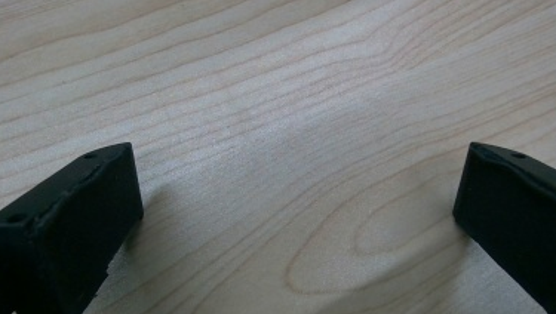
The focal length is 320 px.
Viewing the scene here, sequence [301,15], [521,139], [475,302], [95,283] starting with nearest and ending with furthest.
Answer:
[95,283] → [475,302] → [521,139] → [301,15]

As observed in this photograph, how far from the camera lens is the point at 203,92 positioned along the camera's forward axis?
0.363ft

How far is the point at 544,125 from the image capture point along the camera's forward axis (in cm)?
10.8

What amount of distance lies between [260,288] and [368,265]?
0.030m

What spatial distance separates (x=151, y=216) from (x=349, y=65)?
0.083 metres

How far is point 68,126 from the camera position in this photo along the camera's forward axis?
0.105m

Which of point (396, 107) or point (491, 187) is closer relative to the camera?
point (491, 187)

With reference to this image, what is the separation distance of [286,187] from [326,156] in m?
0.016

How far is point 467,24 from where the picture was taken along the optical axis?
12.5 centimetres

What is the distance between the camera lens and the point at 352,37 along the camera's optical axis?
122mm

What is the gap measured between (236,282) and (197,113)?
55 mm

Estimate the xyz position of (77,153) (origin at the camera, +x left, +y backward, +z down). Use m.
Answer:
(0.063, -0.101, -0.001)

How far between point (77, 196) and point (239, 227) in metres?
0.044

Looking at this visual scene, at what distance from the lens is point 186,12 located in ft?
0.411

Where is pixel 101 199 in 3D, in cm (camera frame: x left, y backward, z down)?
(3.7, -6.8, 0.9)

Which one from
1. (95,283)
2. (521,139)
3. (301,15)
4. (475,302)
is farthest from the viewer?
(301,15)

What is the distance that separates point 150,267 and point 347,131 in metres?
0.072

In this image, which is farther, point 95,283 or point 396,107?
point 396,107

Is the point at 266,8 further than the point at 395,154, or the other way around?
the point at 266,8

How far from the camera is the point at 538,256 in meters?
0.063

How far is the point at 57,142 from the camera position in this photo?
0.335ft

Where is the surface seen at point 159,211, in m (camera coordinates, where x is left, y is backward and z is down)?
(0.035, -0.094, 0.016)

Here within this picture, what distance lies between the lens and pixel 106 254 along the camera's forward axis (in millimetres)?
69
